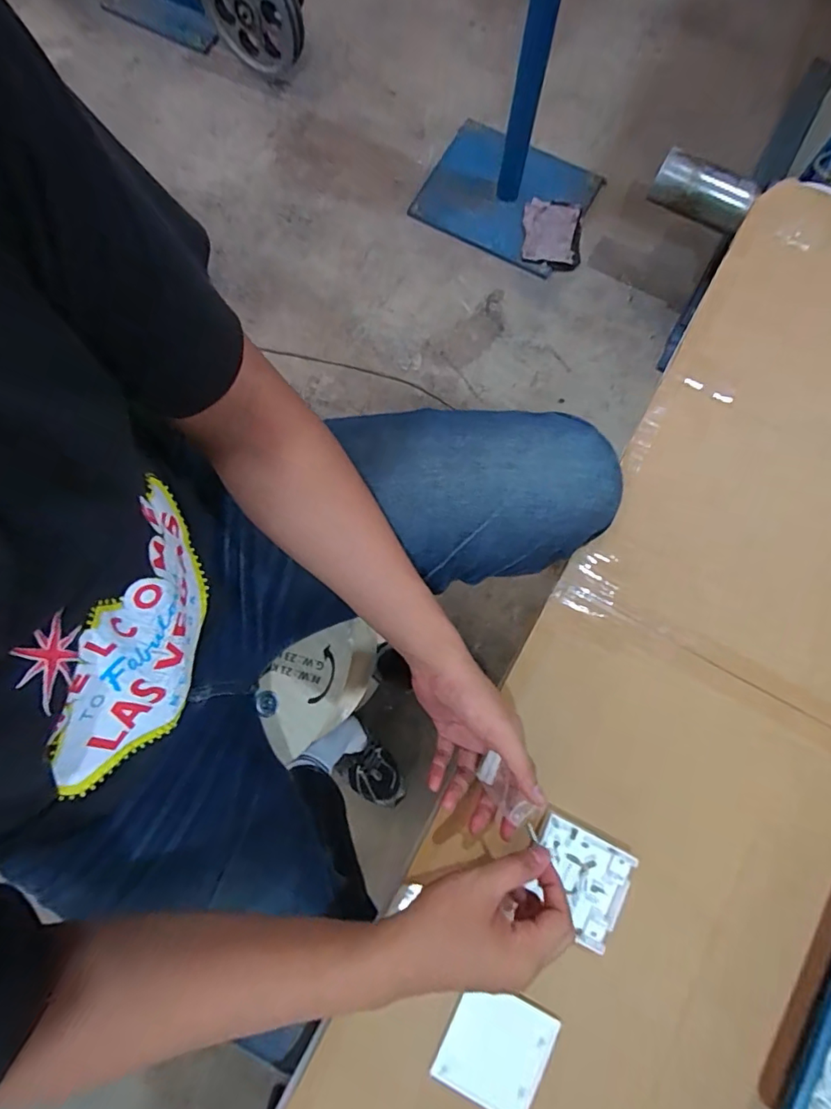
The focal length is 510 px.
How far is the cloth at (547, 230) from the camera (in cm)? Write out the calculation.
Opposite edges: (551, 201), (551, 270)
Actual span ~ 19.5 cm
Span in pixels = 270 - 201 = 69 px
Depth = focal length * actual span / span in pixels = 510 * 19.5 / 69 = 144.1 cm
